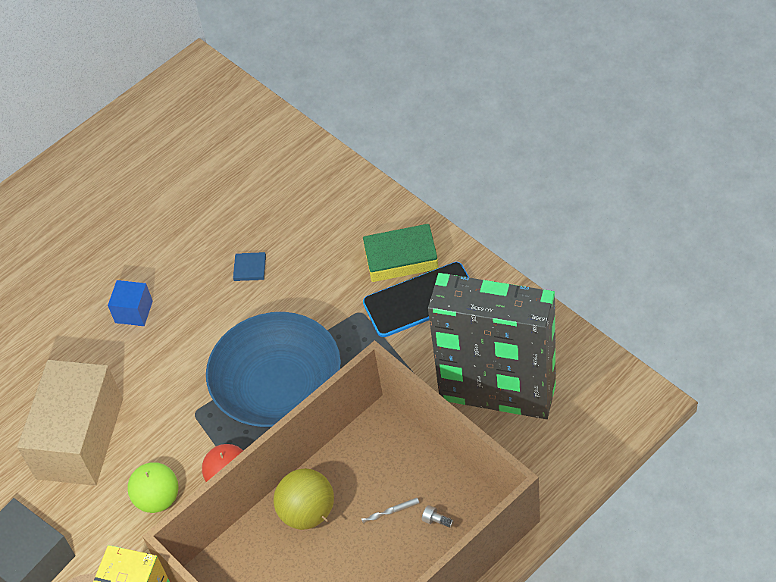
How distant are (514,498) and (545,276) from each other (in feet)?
4.34

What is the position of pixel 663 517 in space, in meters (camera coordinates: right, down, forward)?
(0.509, 0.419, 2.847)

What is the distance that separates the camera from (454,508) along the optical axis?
6.680 ft

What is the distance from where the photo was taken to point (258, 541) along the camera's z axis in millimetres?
2035

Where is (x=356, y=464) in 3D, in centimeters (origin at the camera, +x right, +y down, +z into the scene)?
(-4.3, 23.6, 208.8)

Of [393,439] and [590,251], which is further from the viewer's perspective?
[590,251]

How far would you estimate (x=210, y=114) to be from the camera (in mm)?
2494

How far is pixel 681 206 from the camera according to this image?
326.0cm

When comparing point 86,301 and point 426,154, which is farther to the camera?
point 426,154

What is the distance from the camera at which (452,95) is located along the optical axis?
3.50 m

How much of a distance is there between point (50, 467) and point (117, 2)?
0.76m

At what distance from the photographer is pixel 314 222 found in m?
2.34

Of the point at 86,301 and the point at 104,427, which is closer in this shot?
the point at 104,427

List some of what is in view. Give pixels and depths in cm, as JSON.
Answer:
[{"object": "phone", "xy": [405, 301], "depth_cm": 223.0}, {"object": "tile", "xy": [249, 267], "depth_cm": 229.6}]

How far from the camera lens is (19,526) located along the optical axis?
201.8 cm

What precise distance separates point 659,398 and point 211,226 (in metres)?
0.73

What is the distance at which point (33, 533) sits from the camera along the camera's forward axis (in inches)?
79.13

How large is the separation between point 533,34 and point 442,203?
1.755ft
